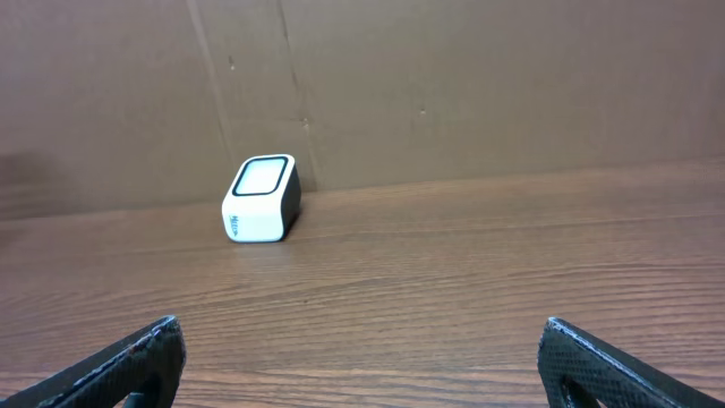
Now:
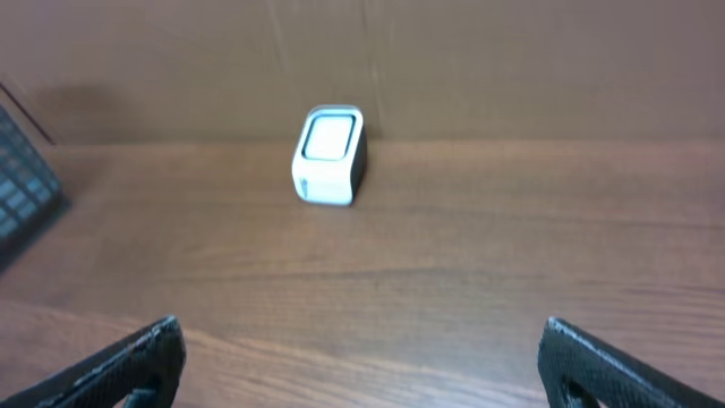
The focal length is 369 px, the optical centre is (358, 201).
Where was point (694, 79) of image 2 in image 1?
[572, 116]
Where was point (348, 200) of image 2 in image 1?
[279, 235]
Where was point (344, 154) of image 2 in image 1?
[275, 188]
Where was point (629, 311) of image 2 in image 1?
[559, 291]
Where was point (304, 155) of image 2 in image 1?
[234, 193]
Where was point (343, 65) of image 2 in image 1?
[278, 120]
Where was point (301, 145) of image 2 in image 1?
[233, 187]
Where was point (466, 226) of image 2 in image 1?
[397, 244]
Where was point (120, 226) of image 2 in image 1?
[17, 284]
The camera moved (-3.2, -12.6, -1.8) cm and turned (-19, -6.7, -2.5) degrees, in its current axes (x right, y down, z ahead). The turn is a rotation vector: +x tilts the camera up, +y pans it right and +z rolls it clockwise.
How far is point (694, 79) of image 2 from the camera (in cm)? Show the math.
Match in image 1: (572, 116)
Lens distortion: small
Corrected for the turn = (572, 116) rotated by (19, 6.7, 2.5) degrees = (682, -31)
Disparity in y = -31 - 79 = -110 px
Pixels from centre = -31 - 201 = -232 px
Depth = (focal length × move down - pixels from centre × move ahead) / disparity = (369 × (-12.6) - (-232) × (-1.8)) / (-110) = (-4649.4 - 417.6) / (-110) = -5067 / (-110) = 46.1 cm
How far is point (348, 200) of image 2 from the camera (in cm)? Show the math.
Match in image 1: (279, 235)
Lens distortion: small
Corrected for the turn = (279, 235) rotated by (19, 6.7, 2.5) degrees = (323, 109)
Disparity in y = 109 - 200 = -91 px
Pixels from centre = 109 - 201 = -92 px
Depth = (focal length × move down - pixels from centre × move ahead) / disparity = (369 × (-12.6) - (-92) × (-1.8)) / (-91) = (-4649.4 - 165.6) / (-91) = -4815 / (-91) = 52.9 cm
